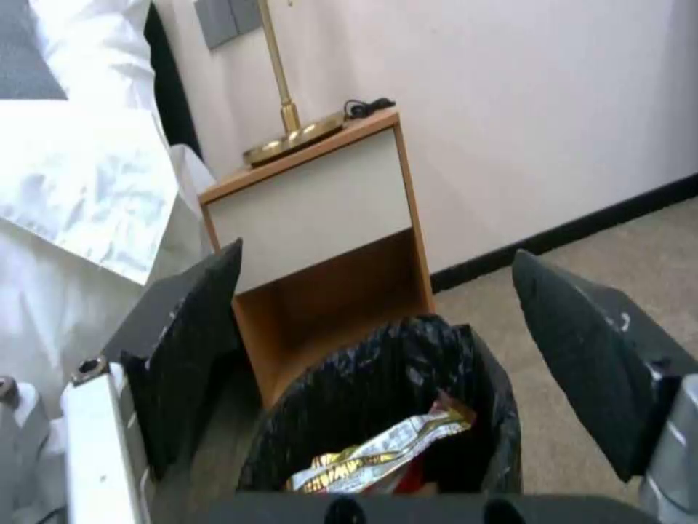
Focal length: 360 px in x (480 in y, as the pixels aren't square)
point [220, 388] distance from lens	104 centimeters
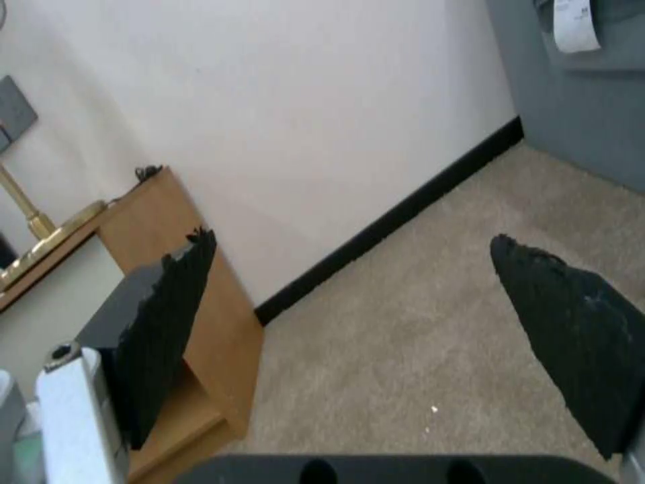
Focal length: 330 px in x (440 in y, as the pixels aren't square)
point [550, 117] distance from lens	67 centimeters
